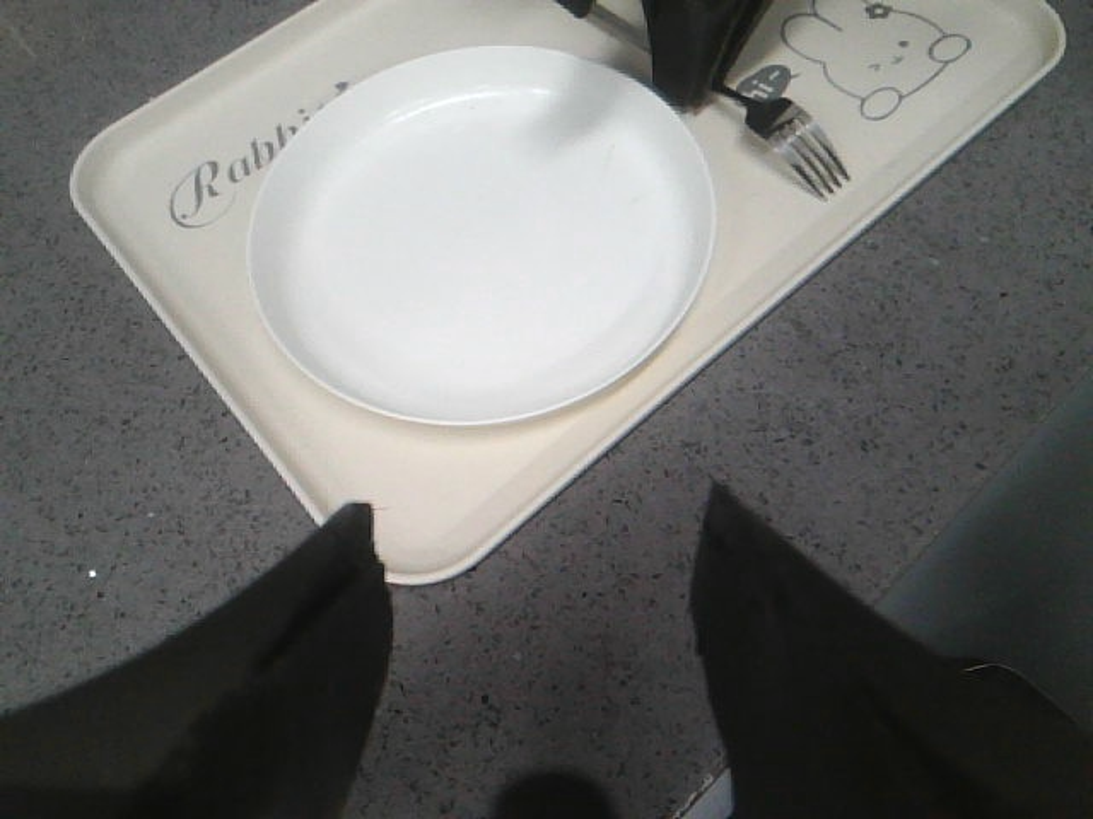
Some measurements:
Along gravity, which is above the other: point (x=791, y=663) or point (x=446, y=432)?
Point (x=791, y=663)
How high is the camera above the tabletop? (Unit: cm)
27.9 cm
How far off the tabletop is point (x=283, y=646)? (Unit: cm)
19.9 cm
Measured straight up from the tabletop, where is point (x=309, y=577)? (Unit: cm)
19.2 cm
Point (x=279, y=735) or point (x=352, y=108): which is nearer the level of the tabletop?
Point (x=352, y=108)
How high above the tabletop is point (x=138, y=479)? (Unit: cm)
0.0 cm
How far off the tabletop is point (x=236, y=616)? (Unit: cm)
19.8 cm
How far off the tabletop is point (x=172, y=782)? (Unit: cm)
21.3 cm
